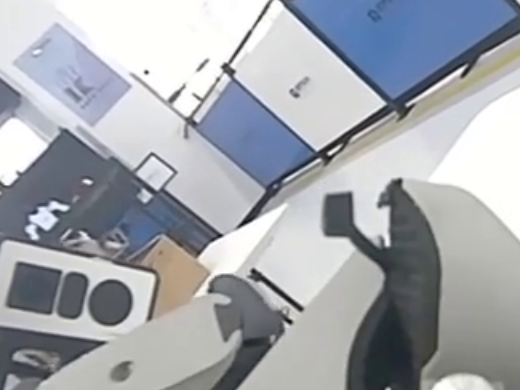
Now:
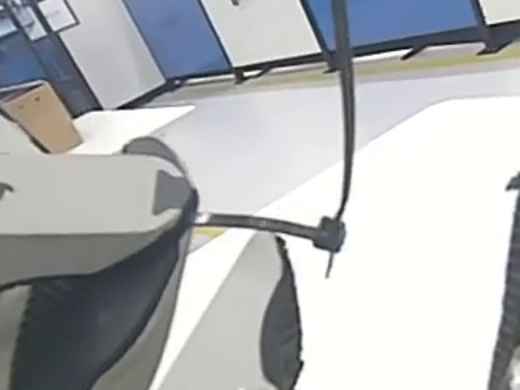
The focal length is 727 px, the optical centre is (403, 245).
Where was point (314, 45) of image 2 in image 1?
[378, 101]
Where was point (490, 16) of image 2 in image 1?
out of view
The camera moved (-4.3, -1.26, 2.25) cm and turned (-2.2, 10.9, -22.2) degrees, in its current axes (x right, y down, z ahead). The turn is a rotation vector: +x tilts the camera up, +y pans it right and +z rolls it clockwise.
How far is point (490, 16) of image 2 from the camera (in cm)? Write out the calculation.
Match in image 1: out of view, so can't triangulate
Depth by eye ≈ 318.4 cm
